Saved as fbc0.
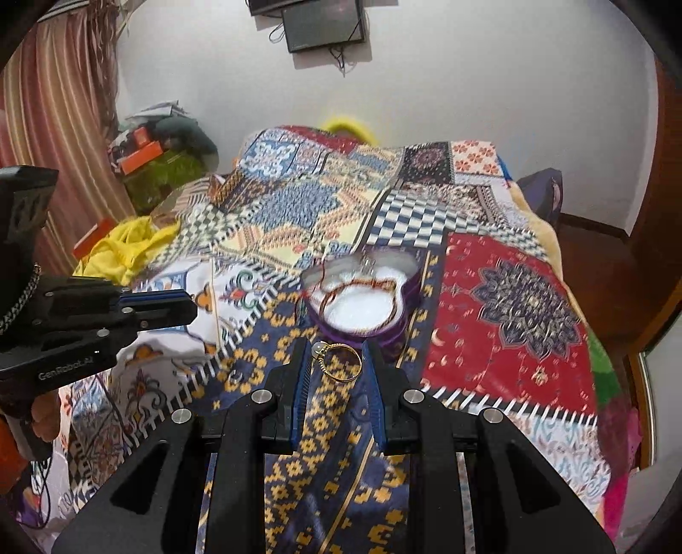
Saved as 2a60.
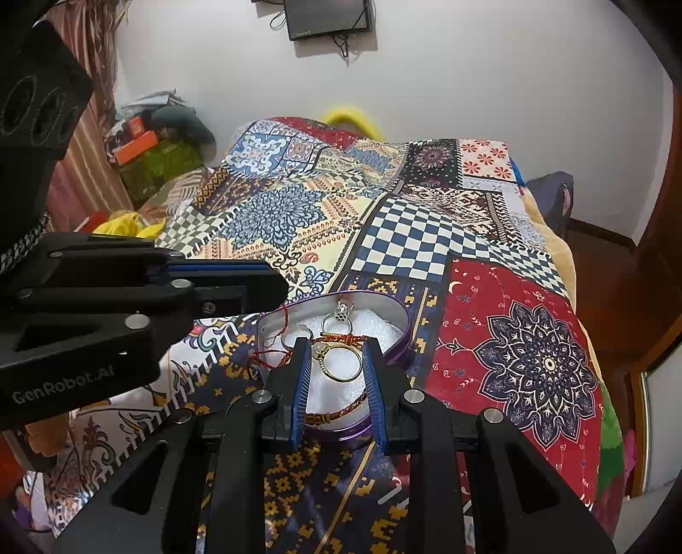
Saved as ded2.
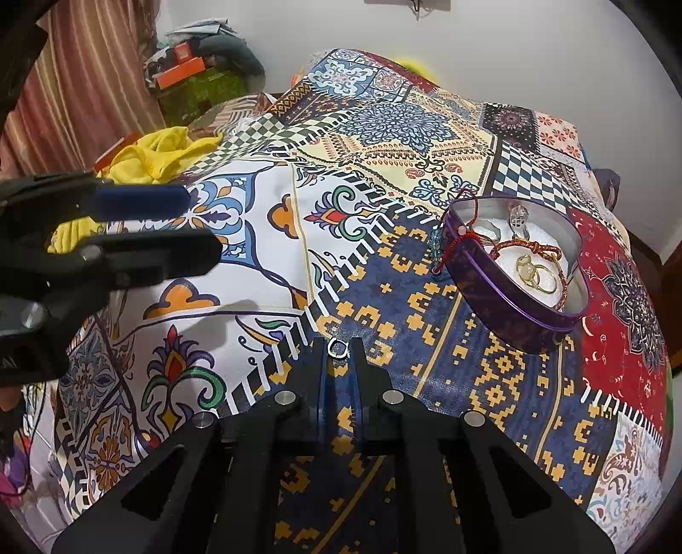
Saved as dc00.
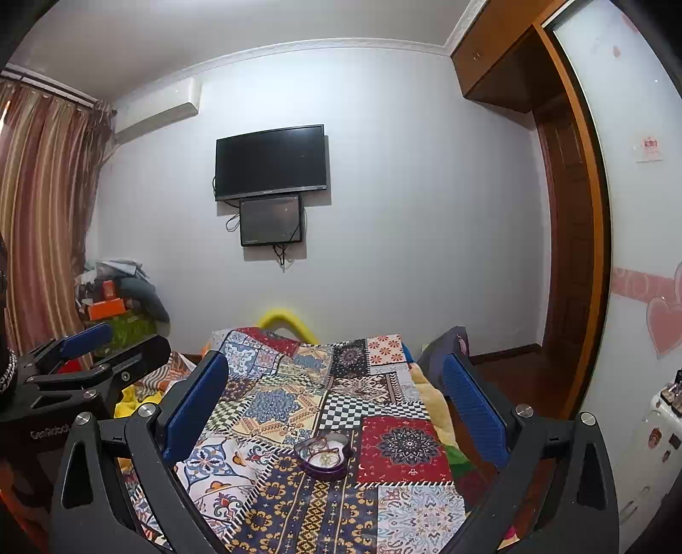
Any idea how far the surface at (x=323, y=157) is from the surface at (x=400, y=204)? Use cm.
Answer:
56.2 cm
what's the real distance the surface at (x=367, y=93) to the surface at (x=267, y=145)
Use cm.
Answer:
78.6 cm
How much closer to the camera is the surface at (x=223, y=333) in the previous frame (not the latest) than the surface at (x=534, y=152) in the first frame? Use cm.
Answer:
87.6 cm
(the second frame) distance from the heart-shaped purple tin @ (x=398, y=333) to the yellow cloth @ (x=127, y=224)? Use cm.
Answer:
75.2 cm
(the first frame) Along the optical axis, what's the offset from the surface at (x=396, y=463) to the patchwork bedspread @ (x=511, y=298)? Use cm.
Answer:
7.3 cm
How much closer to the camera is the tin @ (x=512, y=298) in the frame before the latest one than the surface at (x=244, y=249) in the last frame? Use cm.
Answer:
153.3 cm
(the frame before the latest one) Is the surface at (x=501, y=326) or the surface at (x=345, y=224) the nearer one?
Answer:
the surface at (x=501, y=326)
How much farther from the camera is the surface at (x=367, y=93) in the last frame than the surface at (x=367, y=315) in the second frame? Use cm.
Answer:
128.6 cm
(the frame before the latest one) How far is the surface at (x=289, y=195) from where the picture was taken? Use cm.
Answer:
17.8 cm
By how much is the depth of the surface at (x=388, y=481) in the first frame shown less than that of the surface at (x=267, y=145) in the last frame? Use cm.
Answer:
134.8 cm
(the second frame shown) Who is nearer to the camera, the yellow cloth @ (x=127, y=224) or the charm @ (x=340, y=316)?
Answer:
the charm
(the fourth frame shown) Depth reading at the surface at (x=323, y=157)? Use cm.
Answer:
147.5 cm
